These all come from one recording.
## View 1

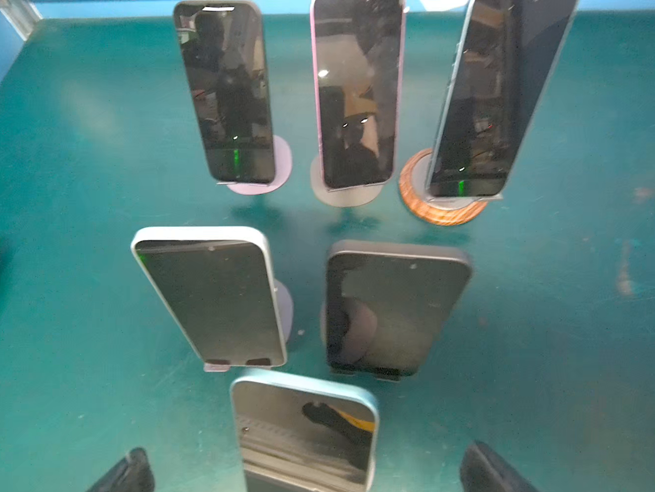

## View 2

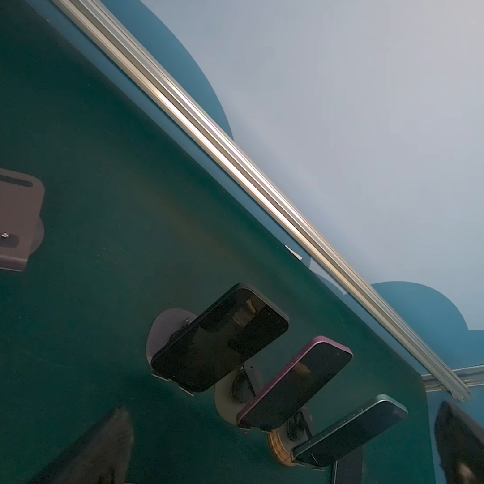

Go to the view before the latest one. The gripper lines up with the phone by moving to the left.
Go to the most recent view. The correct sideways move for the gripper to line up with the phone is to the right.
